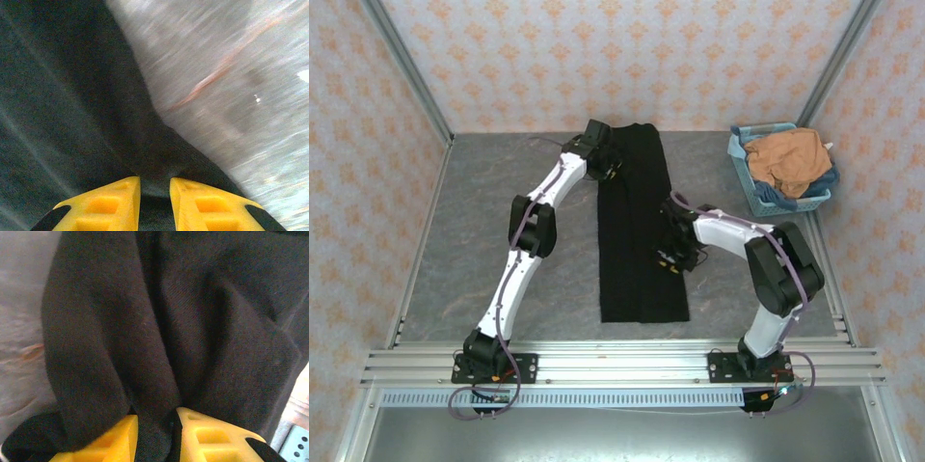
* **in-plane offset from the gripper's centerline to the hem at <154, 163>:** 0.0 inches left and 0.7 inches up
